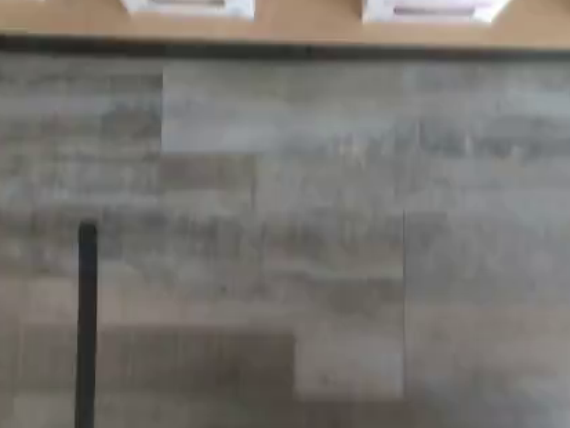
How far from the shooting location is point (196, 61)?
849 millimetres

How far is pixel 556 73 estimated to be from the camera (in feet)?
2.760

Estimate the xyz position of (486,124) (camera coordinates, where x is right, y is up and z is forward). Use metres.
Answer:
(0.202, 0.089, 0.839)

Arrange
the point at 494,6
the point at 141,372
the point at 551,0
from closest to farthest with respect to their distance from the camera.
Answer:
the point at 494,6
the point at 551,0
the point at 141,372

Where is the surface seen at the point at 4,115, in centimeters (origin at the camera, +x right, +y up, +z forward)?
(-28.8, 10.1, 84.7)

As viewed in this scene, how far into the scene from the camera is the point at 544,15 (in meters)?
0.773

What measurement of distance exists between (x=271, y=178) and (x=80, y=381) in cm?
27.6

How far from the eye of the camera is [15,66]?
2.793 ft

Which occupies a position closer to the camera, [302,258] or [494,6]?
[494,6]

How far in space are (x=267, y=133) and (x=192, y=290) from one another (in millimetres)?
176

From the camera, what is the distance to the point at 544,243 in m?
0.828

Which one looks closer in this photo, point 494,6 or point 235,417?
point 494,6

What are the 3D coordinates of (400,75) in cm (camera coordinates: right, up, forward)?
(11.8, 14.1, 84.5)

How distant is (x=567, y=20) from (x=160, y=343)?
0.494 m

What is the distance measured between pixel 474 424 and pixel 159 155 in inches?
15.98

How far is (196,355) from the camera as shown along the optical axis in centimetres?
82.6

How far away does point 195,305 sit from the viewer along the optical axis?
0.830 m

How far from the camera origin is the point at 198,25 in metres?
0.774

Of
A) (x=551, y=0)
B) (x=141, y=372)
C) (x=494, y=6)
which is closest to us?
(x=494, y=6)

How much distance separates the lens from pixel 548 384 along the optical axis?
817 mm

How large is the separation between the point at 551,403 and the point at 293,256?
0.931 ft

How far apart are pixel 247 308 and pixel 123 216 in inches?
6.16

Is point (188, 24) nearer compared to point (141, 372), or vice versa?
point (188, 24)
